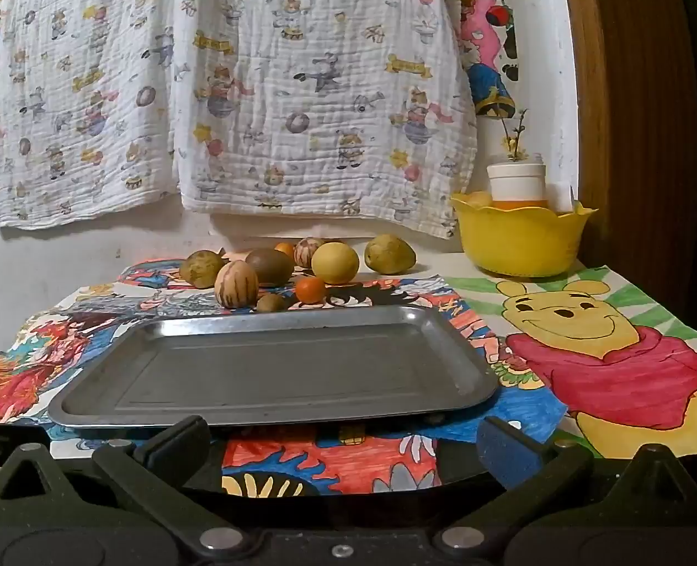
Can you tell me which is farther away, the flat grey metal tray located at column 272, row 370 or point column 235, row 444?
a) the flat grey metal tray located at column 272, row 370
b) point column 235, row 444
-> a)
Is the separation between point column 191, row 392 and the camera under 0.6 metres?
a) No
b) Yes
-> b)
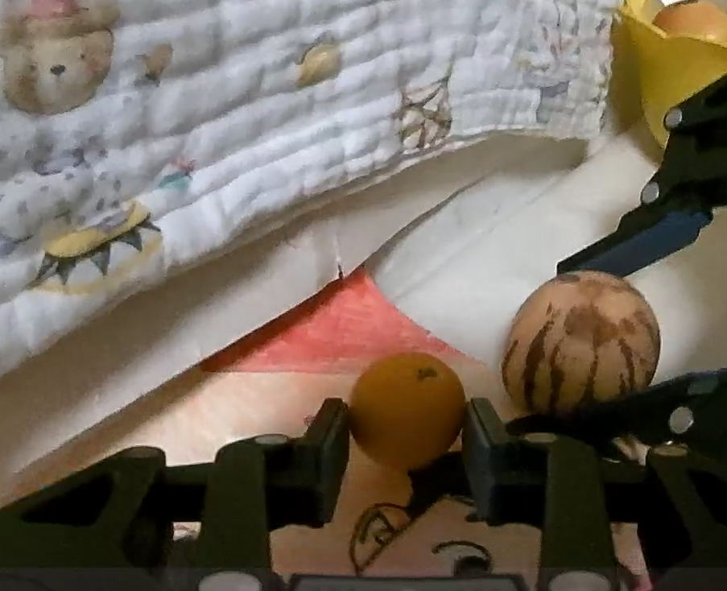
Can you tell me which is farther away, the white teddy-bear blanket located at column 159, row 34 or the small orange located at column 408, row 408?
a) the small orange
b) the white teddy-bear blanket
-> a)
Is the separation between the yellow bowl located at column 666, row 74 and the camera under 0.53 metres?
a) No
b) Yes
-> b)
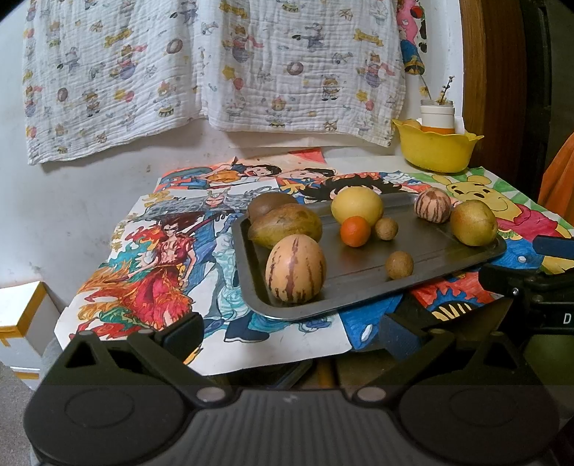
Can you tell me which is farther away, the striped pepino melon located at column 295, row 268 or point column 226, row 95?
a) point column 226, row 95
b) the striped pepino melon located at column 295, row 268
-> a)
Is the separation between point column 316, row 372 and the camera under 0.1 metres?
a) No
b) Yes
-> a)
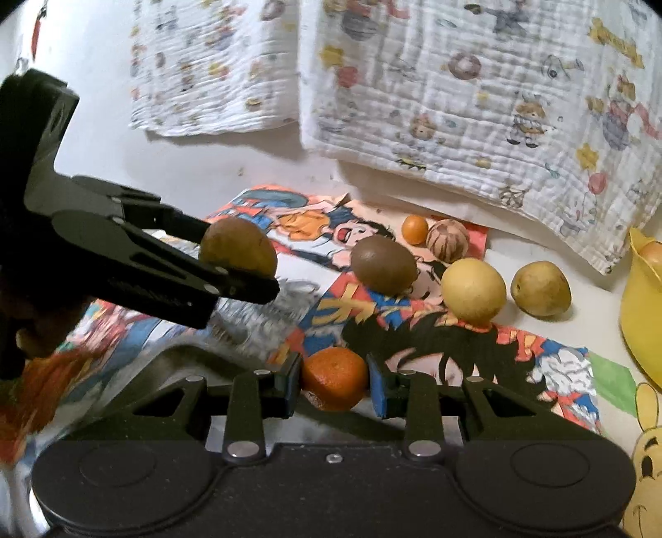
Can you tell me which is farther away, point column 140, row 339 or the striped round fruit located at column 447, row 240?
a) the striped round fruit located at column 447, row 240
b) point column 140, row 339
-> a)
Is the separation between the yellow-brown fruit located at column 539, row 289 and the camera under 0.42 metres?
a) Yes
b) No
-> a)
